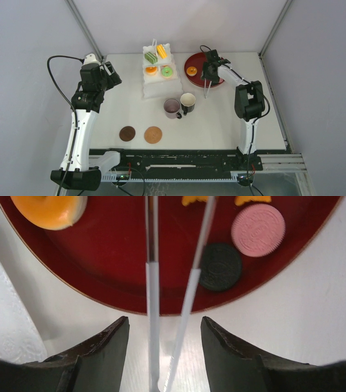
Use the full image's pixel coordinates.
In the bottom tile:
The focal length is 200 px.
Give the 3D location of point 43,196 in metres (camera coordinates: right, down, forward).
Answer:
(-0.110, -0.083, 0.164)

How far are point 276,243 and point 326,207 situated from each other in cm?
4.1

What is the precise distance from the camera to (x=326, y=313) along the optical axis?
0.668 ft

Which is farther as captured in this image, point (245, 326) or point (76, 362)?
point (245, 326)

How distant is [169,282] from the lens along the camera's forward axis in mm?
206

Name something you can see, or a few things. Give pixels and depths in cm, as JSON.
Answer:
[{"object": "pink biscuit", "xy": [258, 229], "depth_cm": 17.6}, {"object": "black biscuit", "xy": [220, 266], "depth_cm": 18.4}, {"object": "dark red tray", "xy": [109, 279], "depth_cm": 21.0}]

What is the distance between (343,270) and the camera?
0.623ft

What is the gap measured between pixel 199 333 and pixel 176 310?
0.049m

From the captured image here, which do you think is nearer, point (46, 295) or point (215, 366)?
point (215, 366)

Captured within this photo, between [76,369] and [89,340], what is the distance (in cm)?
3.5

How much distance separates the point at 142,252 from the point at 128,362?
0.138m

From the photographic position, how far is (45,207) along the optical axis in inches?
6.51

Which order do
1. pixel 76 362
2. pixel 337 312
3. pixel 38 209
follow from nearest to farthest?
pixel 76 362 < pixel 38 209 < pixel 337 312

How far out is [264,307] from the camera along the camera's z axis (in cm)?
20.8

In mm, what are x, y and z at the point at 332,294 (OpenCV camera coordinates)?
(158, 1, 198)

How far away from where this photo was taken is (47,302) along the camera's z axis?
230mm

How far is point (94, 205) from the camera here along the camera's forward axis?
0.619 ft

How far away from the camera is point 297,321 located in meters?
0.209
